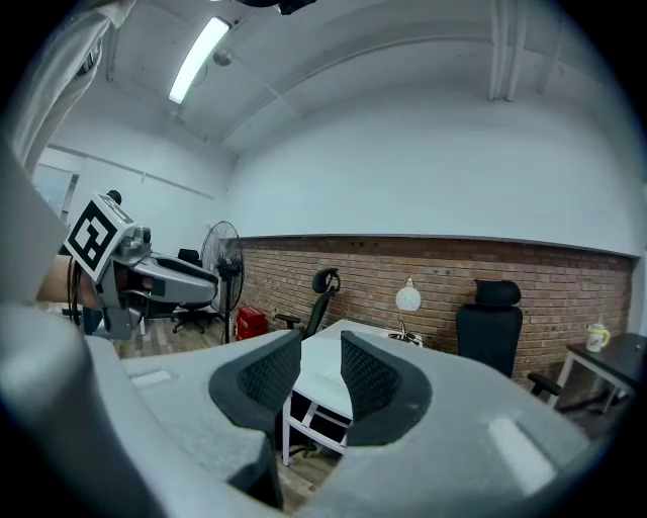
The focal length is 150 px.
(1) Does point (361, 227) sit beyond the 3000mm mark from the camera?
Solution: no
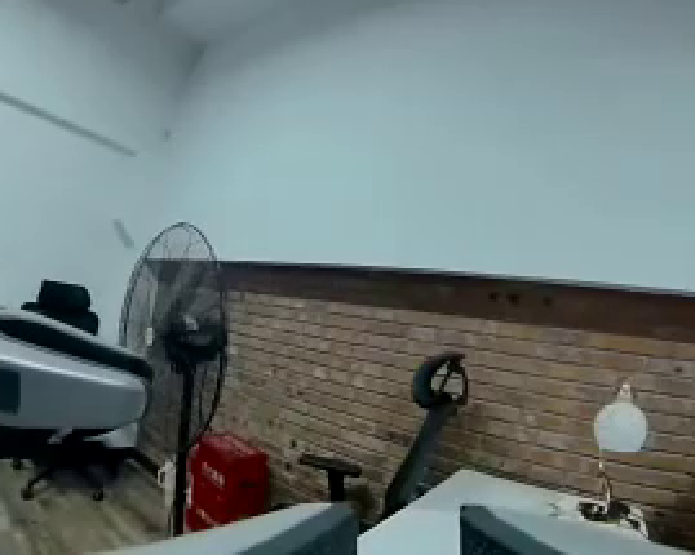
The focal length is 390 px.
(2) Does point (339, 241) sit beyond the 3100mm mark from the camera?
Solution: no
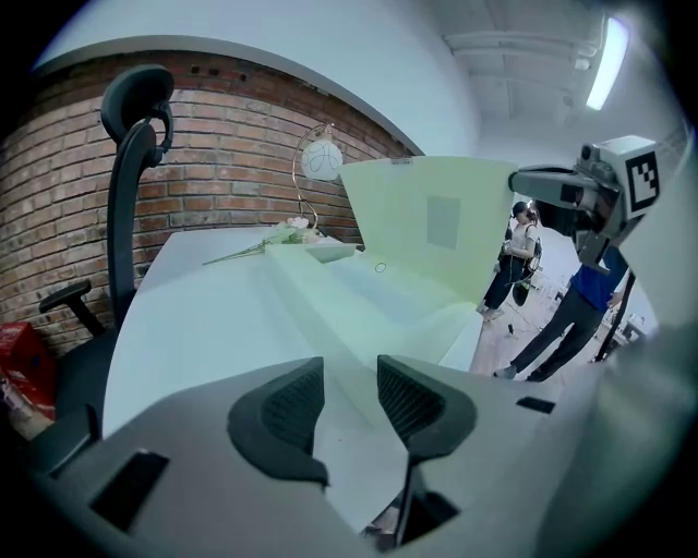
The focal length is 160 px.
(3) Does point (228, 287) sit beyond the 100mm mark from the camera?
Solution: yes
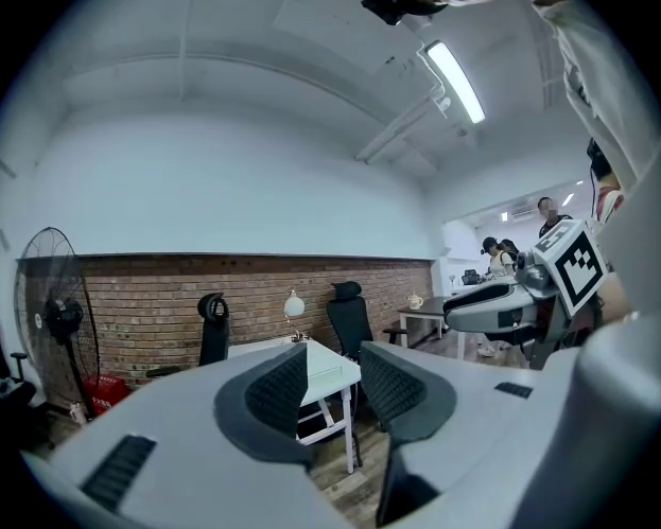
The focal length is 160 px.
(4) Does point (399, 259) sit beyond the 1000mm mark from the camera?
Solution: yes
